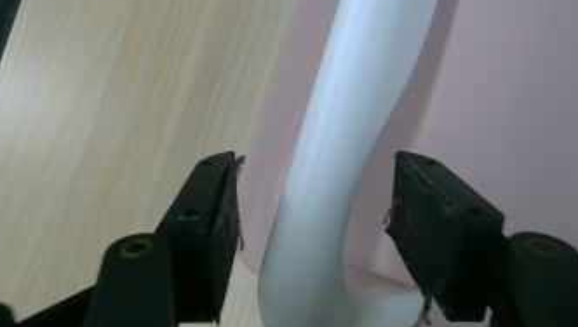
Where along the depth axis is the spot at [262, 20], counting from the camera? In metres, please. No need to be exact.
0.31 m

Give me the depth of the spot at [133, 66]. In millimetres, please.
328 mm

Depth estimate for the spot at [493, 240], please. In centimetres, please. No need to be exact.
7 cm

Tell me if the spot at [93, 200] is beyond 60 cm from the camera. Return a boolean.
false

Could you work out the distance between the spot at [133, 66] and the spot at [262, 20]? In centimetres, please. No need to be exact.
12 cm

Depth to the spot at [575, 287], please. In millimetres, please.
60 mm

